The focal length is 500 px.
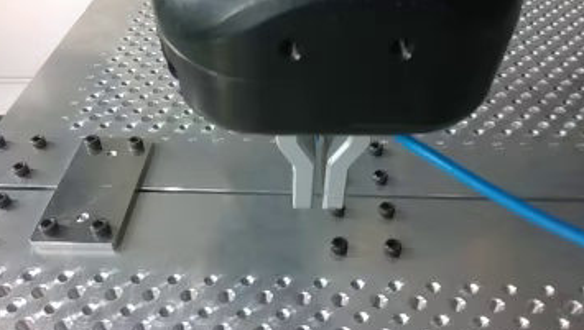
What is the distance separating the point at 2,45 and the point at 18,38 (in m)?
0.065

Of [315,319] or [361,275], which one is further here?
[361,275]

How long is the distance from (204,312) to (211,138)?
147 millimetres

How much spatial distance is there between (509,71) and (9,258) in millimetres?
407

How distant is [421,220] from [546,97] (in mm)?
186

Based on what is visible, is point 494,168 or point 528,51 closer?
point 494,168

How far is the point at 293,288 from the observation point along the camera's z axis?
0.880 ft

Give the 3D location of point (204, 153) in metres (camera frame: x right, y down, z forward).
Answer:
(-0.062, -0.008, 0.354)

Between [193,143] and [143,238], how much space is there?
92 mm

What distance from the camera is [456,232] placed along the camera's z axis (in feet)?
0.981

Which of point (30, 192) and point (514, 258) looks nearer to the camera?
point (514, 258)

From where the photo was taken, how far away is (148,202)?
317 millimetres

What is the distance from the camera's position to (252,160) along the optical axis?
0.349 m

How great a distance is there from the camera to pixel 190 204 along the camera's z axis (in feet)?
1.034

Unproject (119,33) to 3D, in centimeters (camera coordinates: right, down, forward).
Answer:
(-17.1, -13.0, 49.4)

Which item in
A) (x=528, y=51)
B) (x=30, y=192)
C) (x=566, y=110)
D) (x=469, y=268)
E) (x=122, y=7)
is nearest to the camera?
(x=469, y=268)

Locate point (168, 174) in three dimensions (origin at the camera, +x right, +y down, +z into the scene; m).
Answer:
(-0.084, 0.007, 0.337)

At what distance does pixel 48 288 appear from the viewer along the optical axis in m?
0.267

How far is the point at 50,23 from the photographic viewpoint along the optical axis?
59.90 inches

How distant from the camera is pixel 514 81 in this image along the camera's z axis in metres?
0.428

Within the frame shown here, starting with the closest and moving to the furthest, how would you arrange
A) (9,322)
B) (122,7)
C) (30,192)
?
(9,322), (30,192), (122,7)

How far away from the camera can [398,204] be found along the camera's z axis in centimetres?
31.7

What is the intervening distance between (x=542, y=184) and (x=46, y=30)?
157.4 cm
